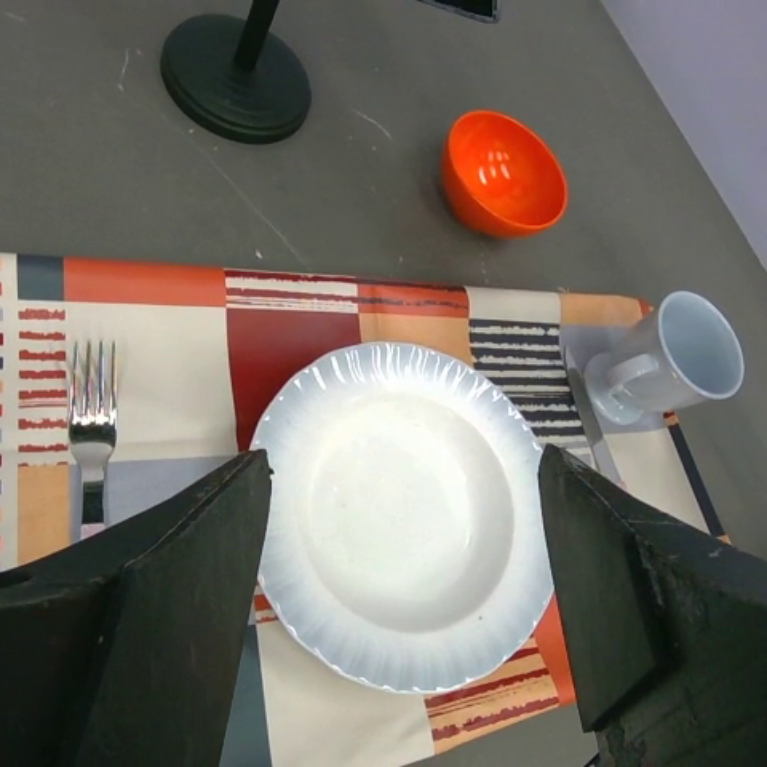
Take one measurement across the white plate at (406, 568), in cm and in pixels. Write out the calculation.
Real size ≈ 20.4 cm
Opposite edges: (393, 344), (410, 690)
Size in pixels = sqrt((410 - 393)^2 + (690 - 344)^2) = 346 px
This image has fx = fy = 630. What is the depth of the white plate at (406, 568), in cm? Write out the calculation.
Depth = focal length * real size / size in pixels = 630 * 20.4 / 346 = 37.1 cm
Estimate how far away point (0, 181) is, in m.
0.38
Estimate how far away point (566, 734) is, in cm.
40.4
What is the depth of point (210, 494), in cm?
11.3
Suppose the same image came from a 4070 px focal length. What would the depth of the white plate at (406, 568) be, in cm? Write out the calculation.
Depth = focal length * real size / size in pixels = 4070 * 20.4 / 346 = 240.0 cm
